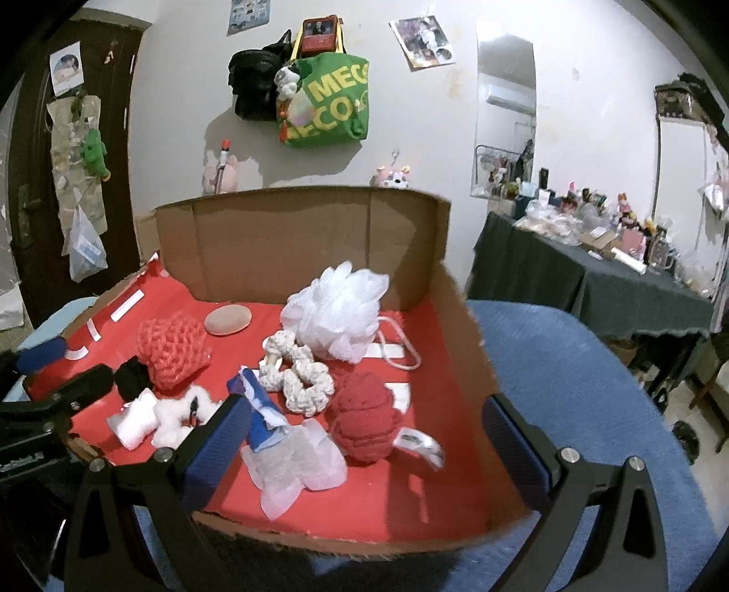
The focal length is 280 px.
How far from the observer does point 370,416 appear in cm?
15.8

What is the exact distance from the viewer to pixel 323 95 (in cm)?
73.1

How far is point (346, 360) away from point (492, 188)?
3.767 feet

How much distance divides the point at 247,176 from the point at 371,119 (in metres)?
0.58

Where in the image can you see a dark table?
(605,278)

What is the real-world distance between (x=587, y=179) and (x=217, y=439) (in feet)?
5.27

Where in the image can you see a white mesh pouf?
[340,311]

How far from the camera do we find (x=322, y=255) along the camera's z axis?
0.30m

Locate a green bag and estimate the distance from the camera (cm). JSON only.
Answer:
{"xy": [328, 105], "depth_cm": 75.7}

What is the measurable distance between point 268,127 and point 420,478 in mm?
1256

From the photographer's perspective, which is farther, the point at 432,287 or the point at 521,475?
the point at 432,287

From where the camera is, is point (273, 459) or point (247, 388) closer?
point (273, 459)

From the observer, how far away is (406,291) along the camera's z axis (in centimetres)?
31.2

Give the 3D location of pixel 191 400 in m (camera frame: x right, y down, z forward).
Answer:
(-0.128, 0.062, 0.169)

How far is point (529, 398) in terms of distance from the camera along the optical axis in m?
0.21

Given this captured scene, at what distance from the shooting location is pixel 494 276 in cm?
101.6

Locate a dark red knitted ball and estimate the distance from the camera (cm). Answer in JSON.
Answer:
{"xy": [364, 423], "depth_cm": 15.5}

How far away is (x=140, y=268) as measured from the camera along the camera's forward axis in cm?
26.1

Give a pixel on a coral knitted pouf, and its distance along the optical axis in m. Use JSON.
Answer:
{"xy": [173, 349], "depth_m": 0.172}

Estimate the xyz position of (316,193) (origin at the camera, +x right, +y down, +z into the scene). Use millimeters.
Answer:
(-50, -125, 263)

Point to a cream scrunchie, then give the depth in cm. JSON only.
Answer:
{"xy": [298, 375], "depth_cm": 19.8}

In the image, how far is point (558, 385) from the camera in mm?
219

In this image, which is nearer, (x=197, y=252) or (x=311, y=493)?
(x=311, y=493)
